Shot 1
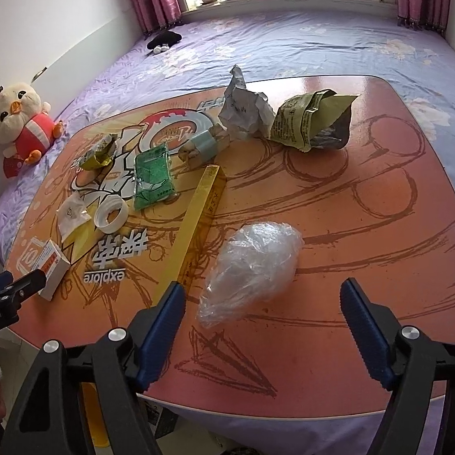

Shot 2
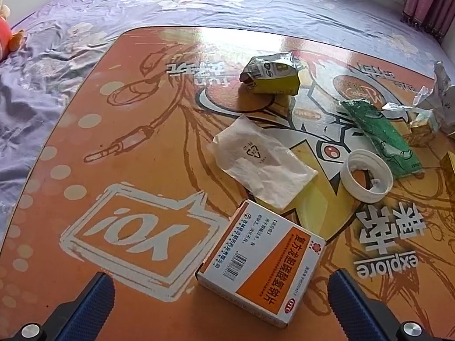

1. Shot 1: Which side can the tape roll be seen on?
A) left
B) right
A
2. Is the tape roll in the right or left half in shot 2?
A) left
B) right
B
